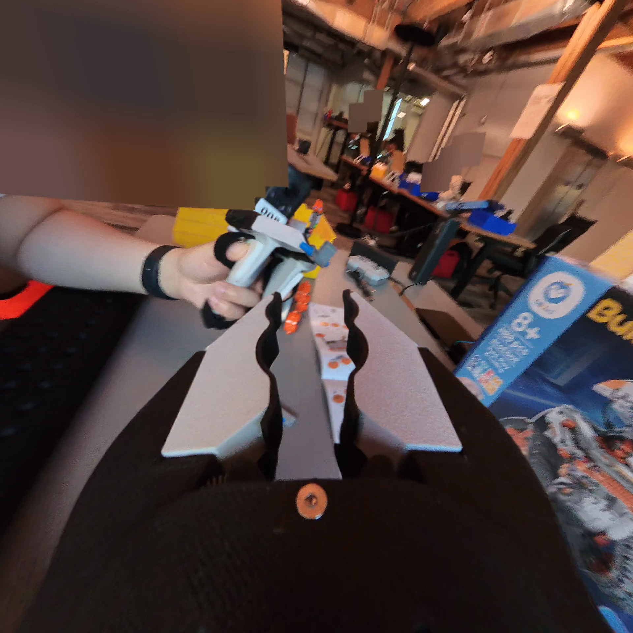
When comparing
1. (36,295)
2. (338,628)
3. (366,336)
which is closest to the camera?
(338,628)

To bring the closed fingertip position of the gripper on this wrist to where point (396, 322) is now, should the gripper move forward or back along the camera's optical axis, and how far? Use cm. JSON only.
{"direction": "forward", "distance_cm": 37.7}

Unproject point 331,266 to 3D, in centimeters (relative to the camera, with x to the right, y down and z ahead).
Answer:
(3.7, -12.4, 66.1)

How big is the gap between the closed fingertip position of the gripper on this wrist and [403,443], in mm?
102

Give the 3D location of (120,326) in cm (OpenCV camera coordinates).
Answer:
(-23.2, 1.1, 31.4)

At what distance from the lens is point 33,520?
7.00 inches

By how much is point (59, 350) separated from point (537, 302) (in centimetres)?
48.2

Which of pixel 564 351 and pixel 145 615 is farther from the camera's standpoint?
pixel 564 351

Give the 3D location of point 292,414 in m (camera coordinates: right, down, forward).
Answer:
(-0.027, 0.110, 0.299)

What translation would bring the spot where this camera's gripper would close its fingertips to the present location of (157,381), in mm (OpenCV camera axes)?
(-169, 83, 132)

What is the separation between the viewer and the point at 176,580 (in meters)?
0.041

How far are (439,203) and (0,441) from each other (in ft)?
9.487

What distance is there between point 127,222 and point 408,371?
8.429ft

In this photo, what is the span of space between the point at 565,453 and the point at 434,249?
533 millimetres

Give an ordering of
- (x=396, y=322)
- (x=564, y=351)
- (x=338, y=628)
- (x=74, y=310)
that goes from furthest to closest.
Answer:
1. (x=396, y=322)
2. (x=74, y=310)
3. (x=564, y=351)
4. (x=338, y=628)

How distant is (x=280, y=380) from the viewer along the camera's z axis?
33.2 cm

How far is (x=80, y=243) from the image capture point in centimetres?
30.8

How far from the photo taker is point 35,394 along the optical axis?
8.67 inches

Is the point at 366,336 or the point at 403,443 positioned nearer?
the point at 403,443

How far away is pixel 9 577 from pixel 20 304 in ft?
3.196

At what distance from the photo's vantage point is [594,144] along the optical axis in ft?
16.239

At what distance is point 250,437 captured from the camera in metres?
0.068

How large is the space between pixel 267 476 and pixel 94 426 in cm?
15.9

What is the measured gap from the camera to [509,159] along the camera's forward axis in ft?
9.441

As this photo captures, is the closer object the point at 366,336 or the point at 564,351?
the point at 366,336

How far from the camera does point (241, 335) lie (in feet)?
0.331

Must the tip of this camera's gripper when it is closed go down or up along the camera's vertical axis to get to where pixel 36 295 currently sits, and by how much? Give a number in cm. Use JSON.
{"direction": "up", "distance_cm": 3.3}
